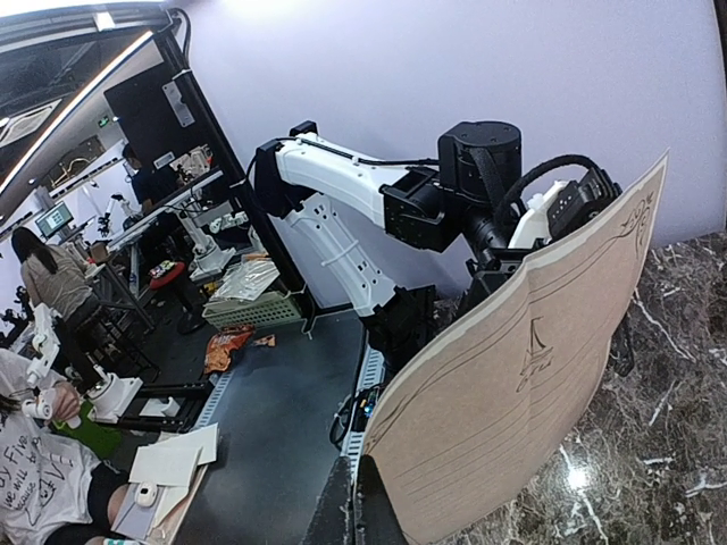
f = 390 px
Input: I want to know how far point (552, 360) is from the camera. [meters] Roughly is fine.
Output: ~0.11 m
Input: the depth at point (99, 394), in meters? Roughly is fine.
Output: ~0.82 m
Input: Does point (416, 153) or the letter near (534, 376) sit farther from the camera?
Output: point (416, 153)
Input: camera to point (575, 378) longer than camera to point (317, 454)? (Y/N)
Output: N
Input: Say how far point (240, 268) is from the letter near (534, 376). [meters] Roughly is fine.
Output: ~0.98 m
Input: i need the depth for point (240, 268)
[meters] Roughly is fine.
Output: ~1.02 m
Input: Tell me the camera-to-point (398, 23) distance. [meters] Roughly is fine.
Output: ~0.54 m
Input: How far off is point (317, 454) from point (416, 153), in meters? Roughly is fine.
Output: ~0.54 m
